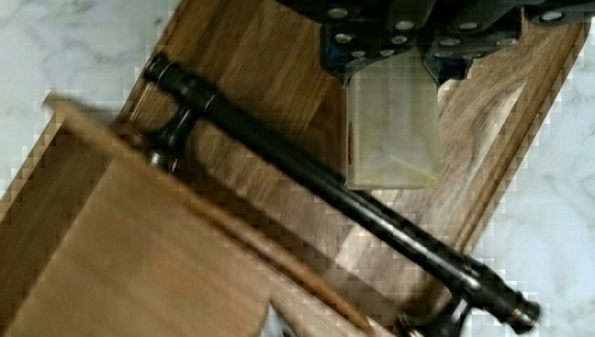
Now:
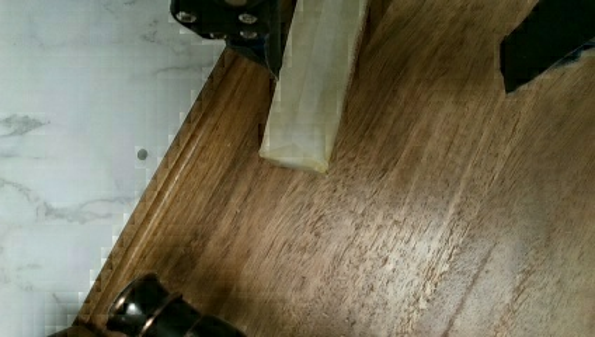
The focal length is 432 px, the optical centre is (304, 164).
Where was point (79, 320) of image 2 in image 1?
[120, 117]
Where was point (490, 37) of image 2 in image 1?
out of view
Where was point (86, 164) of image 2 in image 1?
[121, 31]
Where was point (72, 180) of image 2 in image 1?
[113, 41]
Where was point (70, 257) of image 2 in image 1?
[113, 87]
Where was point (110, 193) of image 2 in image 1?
[137, 47]
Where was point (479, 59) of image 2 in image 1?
out of view
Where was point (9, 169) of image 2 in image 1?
[73, 35]
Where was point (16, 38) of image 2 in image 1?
out of view
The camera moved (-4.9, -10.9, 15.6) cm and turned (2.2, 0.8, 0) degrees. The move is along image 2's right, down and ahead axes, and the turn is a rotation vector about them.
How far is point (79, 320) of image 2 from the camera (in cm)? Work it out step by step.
In image 1: (120, 117)
Lens distortion: small
Corrected for the turn = (120, 117) rotated by (-2.2, -0.8, 0) degrees = (113, 133)
Parallax in y = 133 - 320 = -187 px
Pixels from centre = 133 - 164 = -31 px
Depth = (focal length * move down - pixels from centre * move ahead) / parallax = (432 * (-10.9) - (-31) * 15.6) / (-187) = (-4708.8 - (-483.6)) / (-187) = -4225.2 / (-187) = 22.6 cm
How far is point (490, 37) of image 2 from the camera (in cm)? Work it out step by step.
In image 1: out of view, so can't triangulate
Estimated depth ~ 21.8 cm
